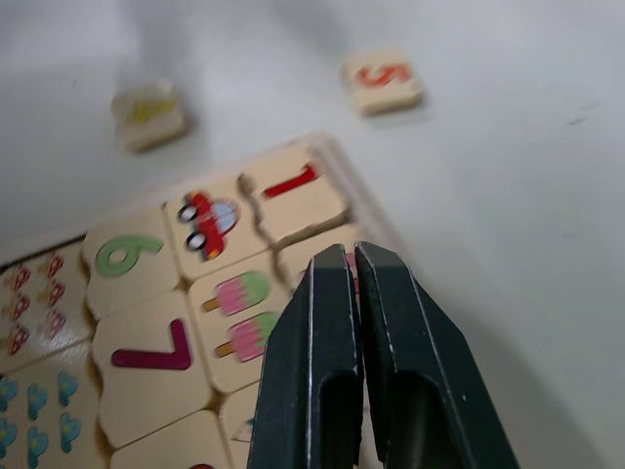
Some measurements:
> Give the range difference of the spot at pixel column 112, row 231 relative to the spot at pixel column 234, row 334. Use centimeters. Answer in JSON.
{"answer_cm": 2.4}
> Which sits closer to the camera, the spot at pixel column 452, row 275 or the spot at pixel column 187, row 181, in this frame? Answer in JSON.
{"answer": "spot at pixel column 452, row 275"}
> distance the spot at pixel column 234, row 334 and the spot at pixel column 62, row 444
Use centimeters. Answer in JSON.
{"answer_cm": 4.9}
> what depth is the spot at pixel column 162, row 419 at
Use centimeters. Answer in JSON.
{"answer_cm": 9.4}
